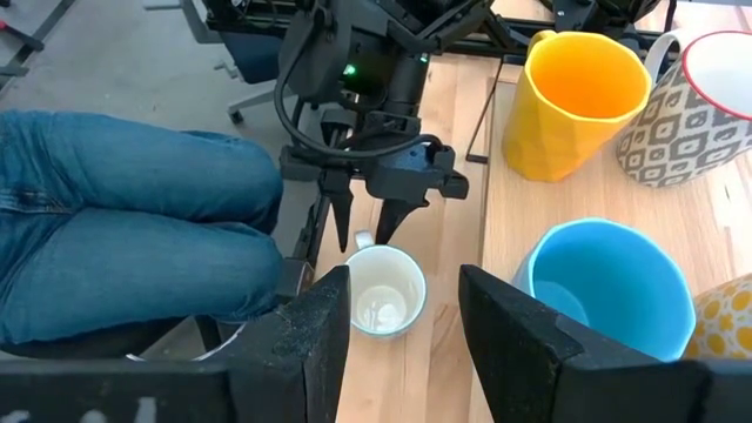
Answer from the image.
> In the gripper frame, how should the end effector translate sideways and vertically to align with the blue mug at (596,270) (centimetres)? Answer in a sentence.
To line the gripper up with the blue mug at (596,270) in its own frame, it should move 14.2 cm to the right and 7.0 cm down.
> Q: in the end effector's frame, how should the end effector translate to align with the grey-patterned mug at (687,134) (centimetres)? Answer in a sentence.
Adjust 21.3 cm to the right and 1.6 cm up.
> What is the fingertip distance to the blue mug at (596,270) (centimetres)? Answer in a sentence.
Distance is 20.6 cm.
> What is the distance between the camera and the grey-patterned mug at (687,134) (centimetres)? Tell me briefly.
Approximately 26.6 cm.
